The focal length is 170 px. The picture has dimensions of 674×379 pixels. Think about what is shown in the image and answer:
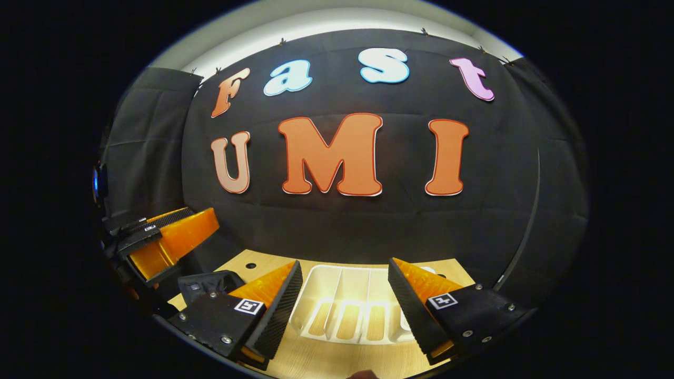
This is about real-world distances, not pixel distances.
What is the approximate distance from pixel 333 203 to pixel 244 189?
0.425 meters

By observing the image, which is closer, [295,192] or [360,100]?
[360,100]

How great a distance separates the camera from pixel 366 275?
16.99 inches

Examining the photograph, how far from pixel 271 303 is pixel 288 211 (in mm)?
623

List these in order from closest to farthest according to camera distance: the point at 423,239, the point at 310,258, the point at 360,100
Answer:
the point at 360,100 < the point at 423,239 < the point at 310,258

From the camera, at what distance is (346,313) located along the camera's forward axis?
415mm

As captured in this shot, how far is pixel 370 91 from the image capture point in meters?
0.485

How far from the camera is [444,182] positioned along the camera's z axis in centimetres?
52.3

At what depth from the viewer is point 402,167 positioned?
1.780ft

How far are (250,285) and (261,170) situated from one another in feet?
2.080

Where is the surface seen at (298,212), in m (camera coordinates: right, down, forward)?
(-0.165, 0.084, 0.672)

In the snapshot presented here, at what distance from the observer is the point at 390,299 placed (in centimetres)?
43.6

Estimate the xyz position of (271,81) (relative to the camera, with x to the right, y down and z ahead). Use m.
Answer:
(-0.290, -0.558, 0.530)

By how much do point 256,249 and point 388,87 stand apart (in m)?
1.051

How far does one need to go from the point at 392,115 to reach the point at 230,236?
1.055m

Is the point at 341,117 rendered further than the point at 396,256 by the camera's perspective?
No

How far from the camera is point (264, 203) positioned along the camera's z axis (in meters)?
0.693

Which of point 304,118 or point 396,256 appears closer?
point 304,118

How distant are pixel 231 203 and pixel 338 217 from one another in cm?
55.3

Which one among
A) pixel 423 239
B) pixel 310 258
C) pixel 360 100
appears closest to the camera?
pixel 360 100

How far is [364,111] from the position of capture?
0.511 m

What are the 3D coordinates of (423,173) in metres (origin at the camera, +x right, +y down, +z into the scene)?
(0.295, -0.081, 0.534)

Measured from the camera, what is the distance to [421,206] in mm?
569
